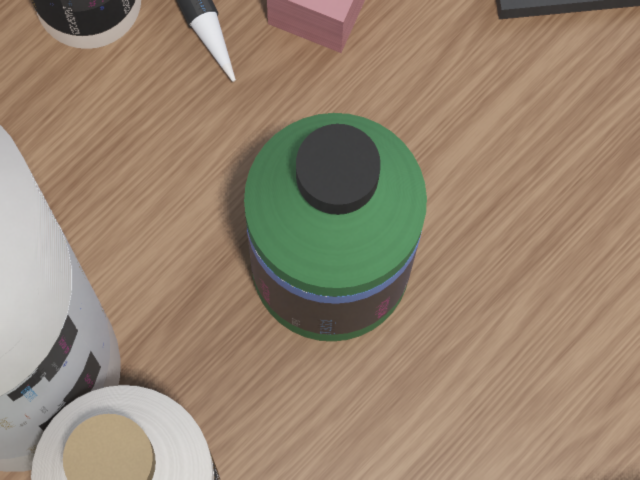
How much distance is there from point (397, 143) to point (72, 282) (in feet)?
0.463

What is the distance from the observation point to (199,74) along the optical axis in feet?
2.416

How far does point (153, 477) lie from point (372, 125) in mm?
159

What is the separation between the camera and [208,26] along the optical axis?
28.69 inches

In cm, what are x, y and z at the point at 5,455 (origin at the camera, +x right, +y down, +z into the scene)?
(-12.3, 8.5, 64.1)

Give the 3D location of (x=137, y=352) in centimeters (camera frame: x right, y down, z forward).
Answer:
(-7.9, 4.8, 70.3)

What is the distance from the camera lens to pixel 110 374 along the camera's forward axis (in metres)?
0.670

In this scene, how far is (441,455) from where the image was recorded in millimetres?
693

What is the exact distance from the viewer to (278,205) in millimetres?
601

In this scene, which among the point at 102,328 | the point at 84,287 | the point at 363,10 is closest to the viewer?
the point at 84,287

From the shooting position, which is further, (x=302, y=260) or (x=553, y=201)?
(x=553, y=201)

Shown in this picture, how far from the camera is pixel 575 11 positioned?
0.745 meters

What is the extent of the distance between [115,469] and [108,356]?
0.385 feet

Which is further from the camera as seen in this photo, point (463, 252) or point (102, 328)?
point (463, 252)

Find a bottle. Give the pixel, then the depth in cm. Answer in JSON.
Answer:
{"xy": [333, 224], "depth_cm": 59.1}

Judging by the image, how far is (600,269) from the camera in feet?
2.345

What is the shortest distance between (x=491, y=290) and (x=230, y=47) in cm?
16.1

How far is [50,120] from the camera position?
73.0 cm
